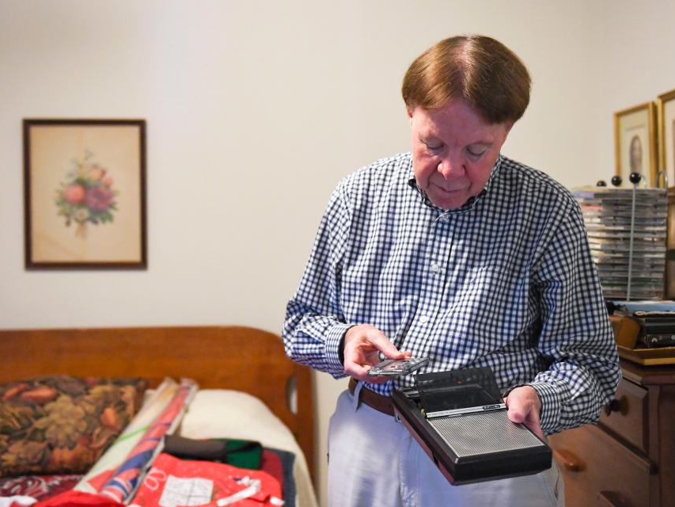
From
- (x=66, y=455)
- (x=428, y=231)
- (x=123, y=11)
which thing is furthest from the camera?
(x=123, y=11)

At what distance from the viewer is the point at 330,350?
1.12m

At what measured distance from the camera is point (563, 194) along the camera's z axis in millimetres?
1107

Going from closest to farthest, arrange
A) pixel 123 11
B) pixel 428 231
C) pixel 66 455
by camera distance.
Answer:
pixel 428 231 → pixel 66 455 → pixel 123 11

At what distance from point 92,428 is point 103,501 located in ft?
1.96

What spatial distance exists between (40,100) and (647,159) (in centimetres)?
228

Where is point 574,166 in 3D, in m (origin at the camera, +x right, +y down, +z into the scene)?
(0.96, -0.35, 2.64)

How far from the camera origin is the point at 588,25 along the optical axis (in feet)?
8.51

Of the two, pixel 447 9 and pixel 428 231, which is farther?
pixel 447 9

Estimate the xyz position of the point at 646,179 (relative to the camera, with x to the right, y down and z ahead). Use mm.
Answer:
(1019, -244, 2147)

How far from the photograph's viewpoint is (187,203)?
2630mm

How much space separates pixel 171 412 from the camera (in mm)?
2245

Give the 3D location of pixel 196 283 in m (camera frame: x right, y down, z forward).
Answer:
(-0.58, 0.12, 2.64)

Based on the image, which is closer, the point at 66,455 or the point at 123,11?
the point at 66,455

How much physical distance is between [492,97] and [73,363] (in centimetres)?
214

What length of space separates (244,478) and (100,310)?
1.08 metres

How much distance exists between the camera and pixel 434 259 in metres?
1.12

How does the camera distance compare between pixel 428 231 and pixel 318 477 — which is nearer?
pixel 428 231

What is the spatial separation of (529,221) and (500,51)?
28 cm

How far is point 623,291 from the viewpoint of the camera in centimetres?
175

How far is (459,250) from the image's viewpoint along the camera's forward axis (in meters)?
1.12

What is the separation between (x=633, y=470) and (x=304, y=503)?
3.79 feet

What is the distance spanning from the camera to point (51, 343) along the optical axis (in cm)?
256
